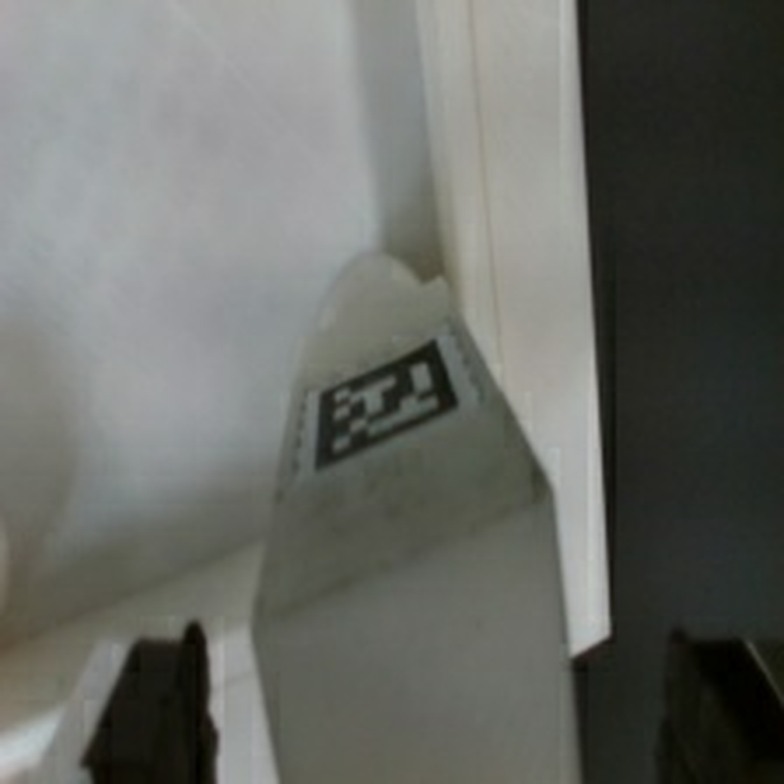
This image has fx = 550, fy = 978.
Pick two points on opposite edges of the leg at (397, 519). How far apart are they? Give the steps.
Physical size ≈ 3.5 cm
Edge pixels: (274, 519), (554, 519)
Size in pixels = 554 − 274 = 280 px
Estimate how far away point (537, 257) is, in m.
0.12
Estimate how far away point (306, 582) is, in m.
0.06
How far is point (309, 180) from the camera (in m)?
0.14
